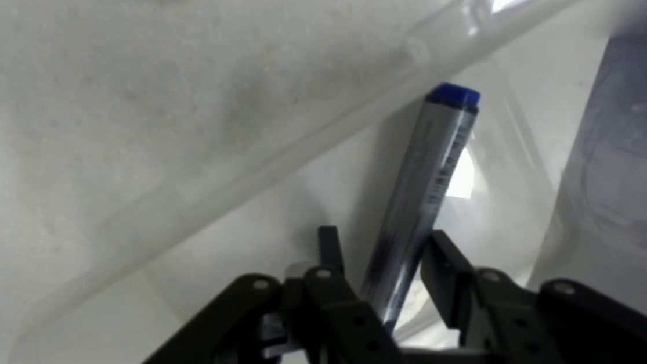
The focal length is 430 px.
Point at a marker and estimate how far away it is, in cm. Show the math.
Location: (448, 110)
Endpoints: (391, 196), (437, 212)
Apparent span = √((437 - 391)² + (212 - 196)²) = 49 px
True span ≈ 1.7 cm
Distance from the camera = focal length × true span / apparent span = 430 × 1.7 / 49 = 14.9 cm
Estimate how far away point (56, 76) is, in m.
0.147
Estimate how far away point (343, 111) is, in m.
0.160
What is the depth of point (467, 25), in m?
0.155
